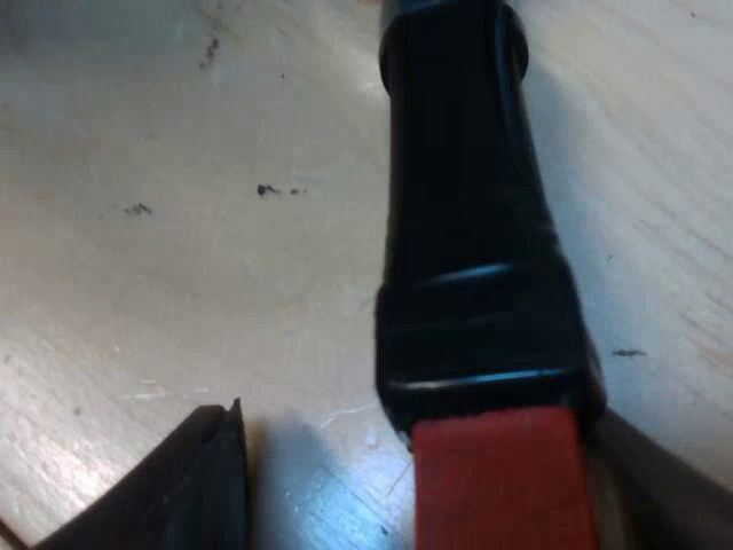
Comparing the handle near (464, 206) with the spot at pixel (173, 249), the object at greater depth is the spot at pixel (173, 249).
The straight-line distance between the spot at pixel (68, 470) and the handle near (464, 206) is 0.089 meters.
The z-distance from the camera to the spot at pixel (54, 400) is 0.136 meters.
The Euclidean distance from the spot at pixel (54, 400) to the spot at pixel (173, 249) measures 0.037 meters.
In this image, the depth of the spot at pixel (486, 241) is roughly 0.099 meters.
